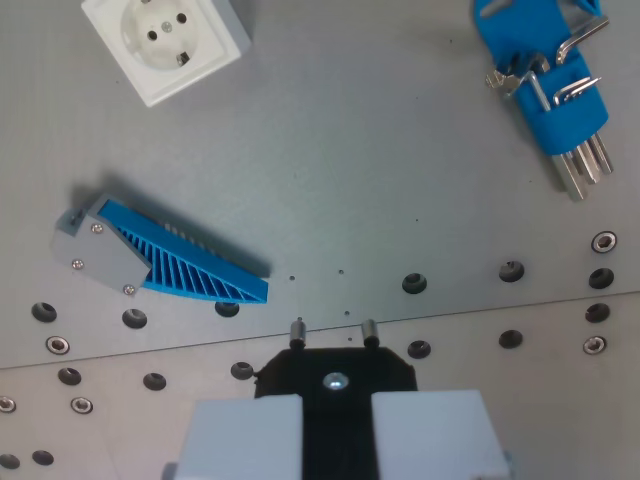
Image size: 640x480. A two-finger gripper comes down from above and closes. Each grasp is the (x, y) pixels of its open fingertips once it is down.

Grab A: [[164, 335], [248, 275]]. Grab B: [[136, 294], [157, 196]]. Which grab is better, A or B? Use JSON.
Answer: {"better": "B", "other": "finger_hits_object"}

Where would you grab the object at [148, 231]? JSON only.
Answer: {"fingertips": [[146, 291], [187, 224]]}

